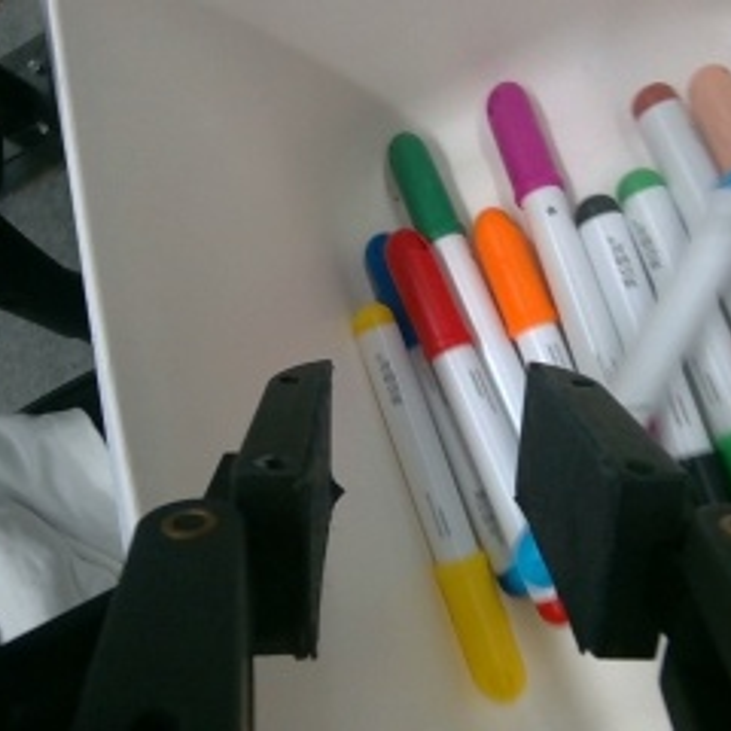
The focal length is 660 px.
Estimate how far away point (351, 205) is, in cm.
23.5
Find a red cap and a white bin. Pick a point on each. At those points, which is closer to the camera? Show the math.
Red cap: pixel (409, 254), depth ≈ 22.6 cm
White bin: pixel (239, 102), depth ≈ 18.1 cm
Comparison: 18.1 < 22.6
Answer: white bin
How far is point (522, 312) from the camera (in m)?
0.216
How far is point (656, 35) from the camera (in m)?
0.218
